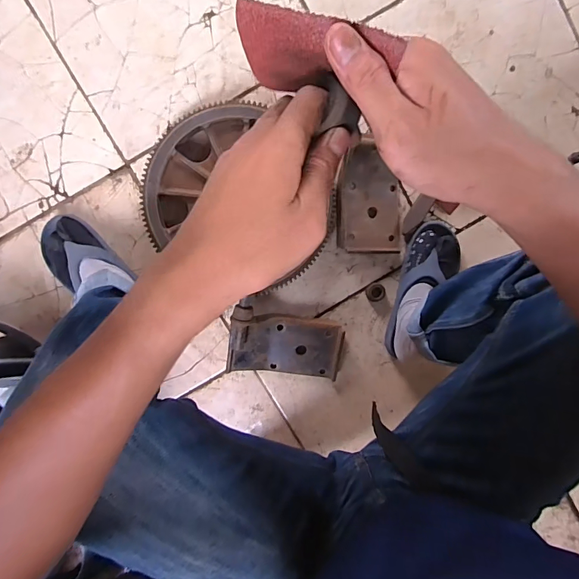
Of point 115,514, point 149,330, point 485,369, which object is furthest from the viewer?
point 485,369

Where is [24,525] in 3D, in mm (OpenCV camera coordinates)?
(-134, 119, 198)

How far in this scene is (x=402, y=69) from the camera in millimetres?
186

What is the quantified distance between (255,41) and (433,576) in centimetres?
36.9

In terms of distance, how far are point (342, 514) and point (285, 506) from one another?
0.281ft

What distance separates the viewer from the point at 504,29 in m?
0.70

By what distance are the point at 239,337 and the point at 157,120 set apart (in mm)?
407

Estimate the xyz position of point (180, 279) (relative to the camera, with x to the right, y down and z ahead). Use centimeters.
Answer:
(-5.4, -0.5, 19.3)

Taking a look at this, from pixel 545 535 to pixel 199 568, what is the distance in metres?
0.79

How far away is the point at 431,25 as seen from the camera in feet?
2.29

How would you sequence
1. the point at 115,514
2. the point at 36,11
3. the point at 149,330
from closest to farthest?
1. the point at 149,330
2. the point at 115,514
3. the point at 36,11

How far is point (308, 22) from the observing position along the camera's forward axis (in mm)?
196

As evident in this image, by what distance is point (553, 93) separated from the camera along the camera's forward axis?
71.2 centimetres

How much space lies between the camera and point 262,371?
2.396 feet

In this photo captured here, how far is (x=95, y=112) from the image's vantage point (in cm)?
67.5

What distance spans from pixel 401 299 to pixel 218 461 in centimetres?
45.5

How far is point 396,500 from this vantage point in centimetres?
39.1

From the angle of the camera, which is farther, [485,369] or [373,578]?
[485,369]

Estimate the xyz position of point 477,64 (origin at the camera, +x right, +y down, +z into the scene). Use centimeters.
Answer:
(33.5, -40.1, 69.8)

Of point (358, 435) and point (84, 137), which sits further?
point (358, 435)

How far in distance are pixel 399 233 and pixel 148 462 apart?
0.58m

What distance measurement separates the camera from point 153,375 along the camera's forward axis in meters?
0.20

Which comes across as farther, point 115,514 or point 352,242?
point 352,242
